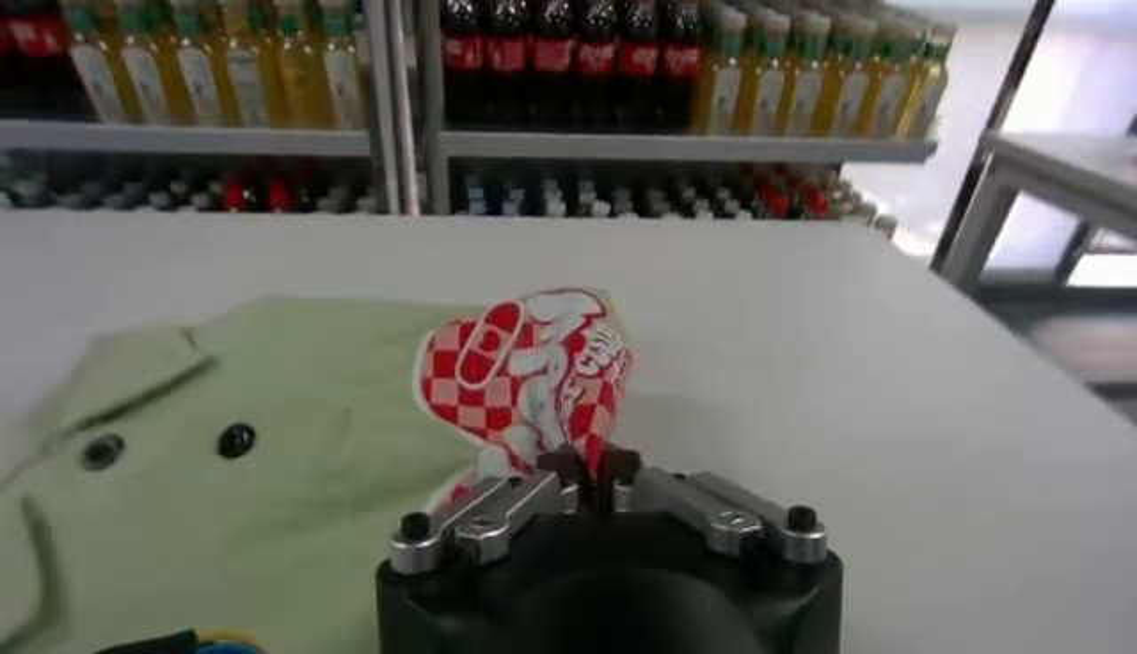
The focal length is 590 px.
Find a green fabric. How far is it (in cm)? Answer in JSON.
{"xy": [203, 541], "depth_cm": 23.0}
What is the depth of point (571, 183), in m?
1.200
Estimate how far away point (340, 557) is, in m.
0.227
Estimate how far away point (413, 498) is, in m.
0.261
